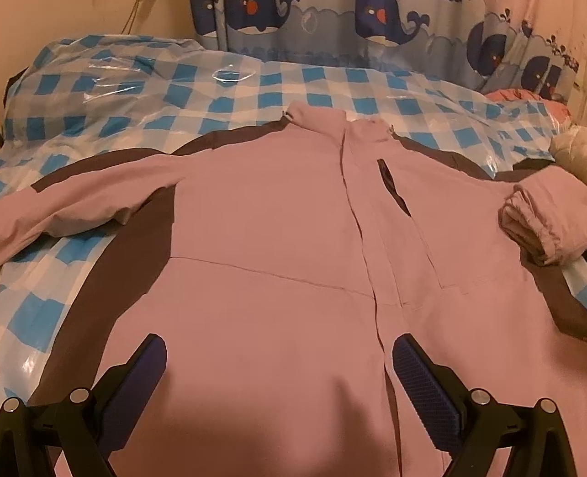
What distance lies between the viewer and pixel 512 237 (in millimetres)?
269

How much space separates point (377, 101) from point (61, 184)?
641mm

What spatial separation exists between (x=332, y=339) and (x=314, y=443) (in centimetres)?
7.2

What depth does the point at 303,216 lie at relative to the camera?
28.5 cm

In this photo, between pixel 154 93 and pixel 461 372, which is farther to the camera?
pixel 154 93

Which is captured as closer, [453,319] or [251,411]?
[251,411]

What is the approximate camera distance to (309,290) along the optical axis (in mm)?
213

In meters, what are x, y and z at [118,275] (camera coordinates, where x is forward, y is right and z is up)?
(0.204, -0.149, -0.030)

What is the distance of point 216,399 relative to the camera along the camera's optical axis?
139 mm

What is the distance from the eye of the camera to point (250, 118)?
0.536m

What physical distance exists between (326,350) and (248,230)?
13.4cm

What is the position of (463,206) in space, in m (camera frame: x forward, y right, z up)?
(0.311, 0.218, 0.044)

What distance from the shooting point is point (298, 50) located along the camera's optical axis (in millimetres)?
765

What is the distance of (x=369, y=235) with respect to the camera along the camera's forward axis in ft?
0.888

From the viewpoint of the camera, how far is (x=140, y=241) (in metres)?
0.239

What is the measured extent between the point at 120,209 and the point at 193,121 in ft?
1.038

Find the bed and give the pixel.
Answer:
[28, 280]

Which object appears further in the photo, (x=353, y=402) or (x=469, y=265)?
(x=469, y=265)
